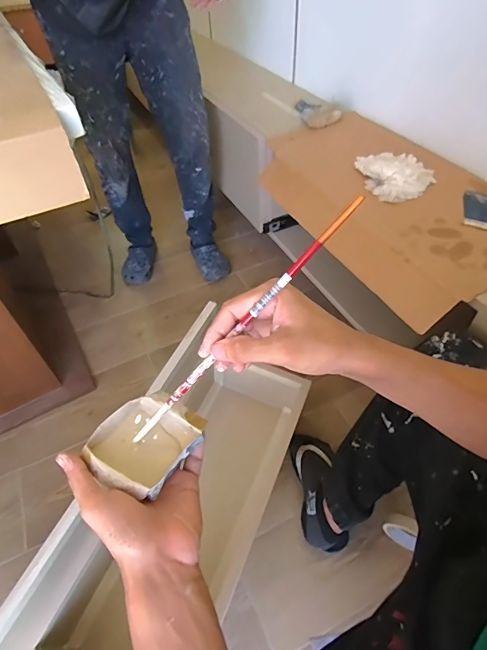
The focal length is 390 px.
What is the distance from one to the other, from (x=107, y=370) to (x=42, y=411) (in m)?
0.202

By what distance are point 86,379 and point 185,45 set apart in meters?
0.926

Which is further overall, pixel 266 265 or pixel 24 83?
pixel 266 265

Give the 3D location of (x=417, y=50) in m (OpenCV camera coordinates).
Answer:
(0.471, -0.740, 1.049)

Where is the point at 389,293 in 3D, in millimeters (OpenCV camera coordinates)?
(255, -55, 679)

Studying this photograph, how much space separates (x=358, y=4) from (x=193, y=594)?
137.9 centimetres

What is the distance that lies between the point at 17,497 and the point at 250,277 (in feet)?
3.007

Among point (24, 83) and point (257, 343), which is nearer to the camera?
point (257, 343)

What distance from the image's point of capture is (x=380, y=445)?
26.90 inches

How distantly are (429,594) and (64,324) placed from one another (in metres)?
1.145

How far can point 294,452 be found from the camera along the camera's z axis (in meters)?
0.944

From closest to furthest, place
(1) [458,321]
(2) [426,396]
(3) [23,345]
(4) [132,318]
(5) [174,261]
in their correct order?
1. (2) [426,396]
2. (1) [458,321]
3. (3) [23,345]
4. (4) [132,318]
5. (5) [174,261]

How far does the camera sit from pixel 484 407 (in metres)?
0.353

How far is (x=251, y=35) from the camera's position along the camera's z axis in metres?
1.462

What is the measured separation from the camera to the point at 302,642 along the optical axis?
72.4 centimetres

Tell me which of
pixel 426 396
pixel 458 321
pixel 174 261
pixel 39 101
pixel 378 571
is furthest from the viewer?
pixel 174 261

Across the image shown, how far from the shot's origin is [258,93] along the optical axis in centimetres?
117.7

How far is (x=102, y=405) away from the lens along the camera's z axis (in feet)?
3.679

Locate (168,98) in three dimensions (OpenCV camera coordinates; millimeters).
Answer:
(-205, -614, 1057)

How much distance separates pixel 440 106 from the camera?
3.611 ft

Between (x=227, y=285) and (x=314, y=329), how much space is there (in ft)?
3.347

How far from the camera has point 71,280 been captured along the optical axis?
4.969 ft

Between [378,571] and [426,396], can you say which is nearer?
[426,396]
